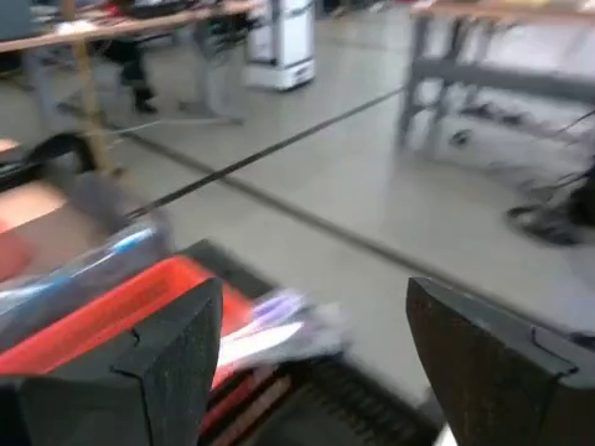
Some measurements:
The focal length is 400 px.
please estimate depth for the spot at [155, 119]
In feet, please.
9.9 feet
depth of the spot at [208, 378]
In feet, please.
0.3 feet
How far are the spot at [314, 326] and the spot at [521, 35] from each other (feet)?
10.5 feet
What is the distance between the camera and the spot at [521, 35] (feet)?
9.0 feet
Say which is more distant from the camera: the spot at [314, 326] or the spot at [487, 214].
the spot at [487, 214]
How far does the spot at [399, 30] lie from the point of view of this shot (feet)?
17.7 feet
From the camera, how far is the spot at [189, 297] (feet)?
0.3 feet
